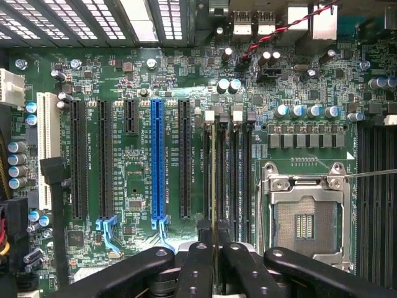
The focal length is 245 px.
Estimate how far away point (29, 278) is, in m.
0.187
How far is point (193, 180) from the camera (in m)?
0.193
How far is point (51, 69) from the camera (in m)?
0.188
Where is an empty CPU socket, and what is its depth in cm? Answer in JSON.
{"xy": [303, 218], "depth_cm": 19.3}
